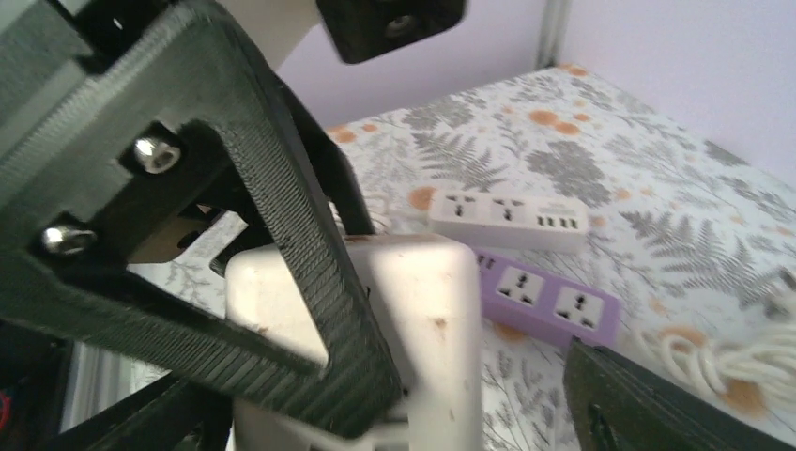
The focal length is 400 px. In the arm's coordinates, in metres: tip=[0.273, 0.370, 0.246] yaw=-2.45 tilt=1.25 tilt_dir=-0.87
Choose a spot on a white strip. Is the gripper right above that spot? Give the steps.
White strip: pixel (507, 216)
Where the gripper would land: (407, 372)
Error right in the image ≈ 0.093 m
Error up in the image ≈ 0.260 m
Image right, in the arm's axes = (cos(yaw), sin(yaw)) = (cos(-2.45), sin(-2.45)) = (-0.770, -0.638)
Image up, in the arm's axes = (-sin(yaw), cos(yaw)) = (0.638, -0.770)
Move = error right × image right + error up × image up = 0.093 × (-0.770, -0.638) + 0.260 × (0.638, -0.770) = (0.094, -0.260) m
Target = tip + move = (0.273, 0.370) + (0.094, -0.260) = (0.367, 0.110) m
Distance to move = √(0.094² + (-0.260)²) = 0.276 m
Lined up (within 0.02 m)? 0.276 ≥ 0.02, so no
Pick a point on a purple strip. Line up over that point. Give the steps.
Purple strip: pixel (549, 298)
Where the gripper would land: (407, 372)
Error right in the image ≈ 0.113 m
Error up in the image ≈ 0.161 m
Image right, in the arm's axes = (cos(yaw), sin(yaw)) = (cos(-2.45), sin(-2.45)) = (-0.770, -0.638)
Image up, in the arm's axes = (-sin(yaw), cos(yaw)) = (0.638, -0.770)
Move = error right × image right + error up × image up = 0.113 × (-0.770, -0.638) + 0.161 × (0.638, -0.770) = (0.016, -0.196) m
Target = tip + move = (0.273, 0.370) + (0.016, -0.196) = (0.289, 0.174) m
Distance to move = √(0.016² + (-0.196)²) = 0.197 m
Lined up before moving (within 0.02 m)? 0.197 ≥ 0.02, so no
